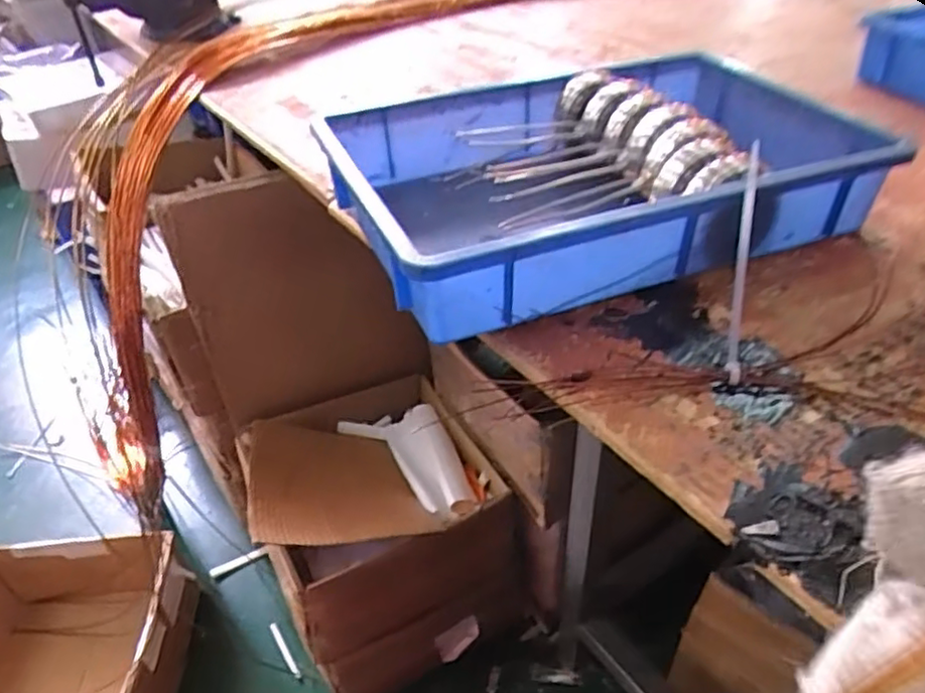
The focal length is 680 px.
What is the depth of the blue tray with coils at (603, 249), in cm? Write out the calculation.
Edges: (368, 245), (911, 142)
Physical size ≈ 48.1 cm
Apparent size = √((911 − 368)² + (245 − 142)²) = 553 px
Distance from the camera = focal length × physical size / apparent size = 680 × 48.1 / 553 = 59.1 cm
